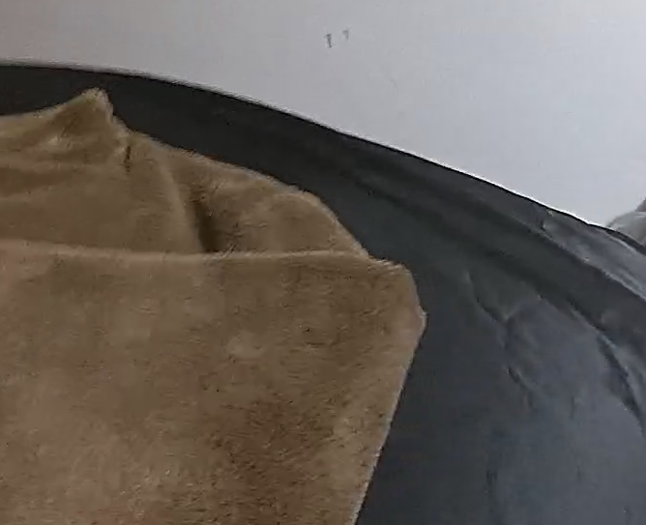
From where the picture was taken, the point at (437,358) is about 20.9 cm away.
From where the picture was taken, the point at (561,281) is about 29.4 cm away.
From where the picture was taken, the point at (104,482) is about 12.4 cm away.
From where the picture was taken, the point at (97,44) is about 148.5 cm away.
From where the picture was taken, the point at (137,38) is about 146.2 cm away.
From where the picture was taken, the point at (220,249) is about 22.0 cm away.
